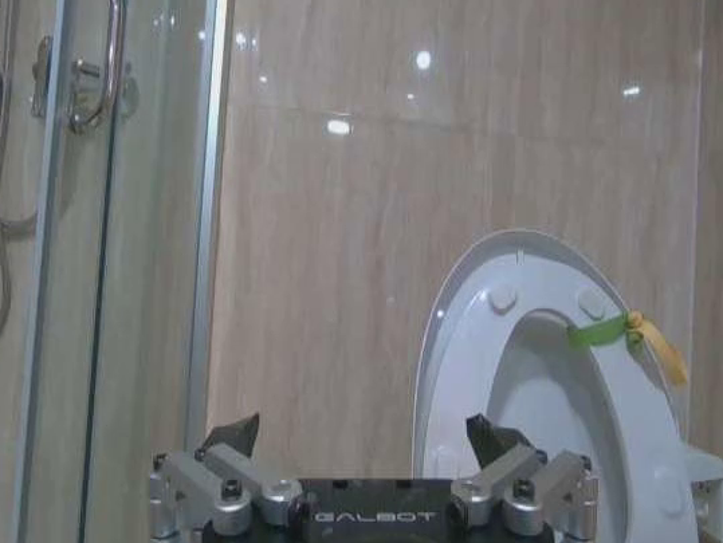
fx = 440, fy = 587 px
**Work out how far the point at (240, 380) is from the camera's viewpoint. No need to be exact.**
93 centimetres.

**Work out how far the point at (282, 384) is from the camera's viewpoint. No need to be exact.**
93 centimetres.

**Work out how far the point at (154, 388) is from the camera's viewpoint. No need to be exact.**
79 centimetres.

**Work out how far the point at (608, 413) is from the camera's viewpoint. No need to be exact.**
64 centimetres.

**Work out how far the point at (232, 82) is from the camera's viewpoint. No need to be exact.**
96 centimetres.

**Work out how far the point at (644, 118) is from the camera's viewpoint. No need to be exact.**
101 centimetres.

**Distance of the point at (326, 38) from the lens? No need to be exact.**
98 centimetres.

